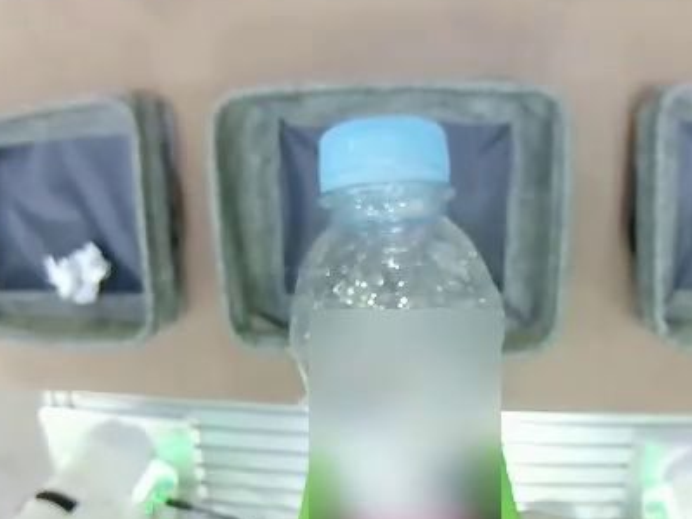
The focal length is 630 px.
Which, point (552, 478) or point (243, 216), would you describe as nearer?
point (243, 216)

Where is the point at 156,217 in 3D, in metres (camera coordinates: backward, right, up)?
(-0.549, -0.169, 0.039)

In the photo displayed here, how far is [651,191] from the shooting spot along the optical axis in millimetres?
477

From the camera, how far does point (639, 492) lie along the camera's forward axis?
73.5 centimetres

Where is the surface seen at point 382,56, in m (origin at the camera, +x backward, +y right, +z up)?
(-0.546, 0.030, 0.181)

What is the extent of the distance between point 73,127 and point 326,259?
21.77 inches

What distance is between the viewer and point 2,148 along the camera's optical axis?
611 mm

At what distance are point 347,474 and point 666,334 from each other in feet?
1.48

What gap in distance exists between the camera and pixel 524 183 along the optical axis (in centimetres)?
54.0

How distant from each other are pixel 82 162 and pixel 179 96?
123 mm

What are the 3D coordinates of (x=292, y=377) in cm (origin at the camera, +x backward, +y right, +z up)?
(-62.2, -5.4, -11.7)

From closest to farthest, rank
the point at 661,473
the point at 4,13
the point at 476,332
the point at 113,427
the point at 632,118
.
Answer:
the point at 476,332 < the point at 632,118 < the point at 4,13 < the point at 661,473 < the point at 113,427

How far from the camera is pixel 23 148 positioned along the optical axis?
60.7 centimetres

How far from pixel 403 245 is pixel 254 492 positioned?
77.6cm

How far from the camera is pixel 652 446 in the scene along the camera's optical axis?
2.368 ft

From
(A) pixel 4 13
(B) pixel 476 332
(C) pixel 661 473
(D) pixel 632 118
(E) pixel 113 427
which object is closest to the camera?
(B) pixel 476 332

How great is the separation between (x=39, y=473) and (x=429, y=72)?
186.7cm

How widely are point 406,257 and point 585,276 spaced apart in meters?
0.48

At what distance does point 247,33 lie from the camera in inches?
21.99

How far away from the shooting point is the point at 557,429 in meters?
0.74

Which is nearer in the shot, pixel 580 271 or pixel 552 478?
pixel 580 271

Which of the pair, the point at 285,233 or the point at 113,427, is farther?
the point at 113,427

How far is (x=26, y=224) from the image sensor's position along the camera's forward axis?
2.054 feet
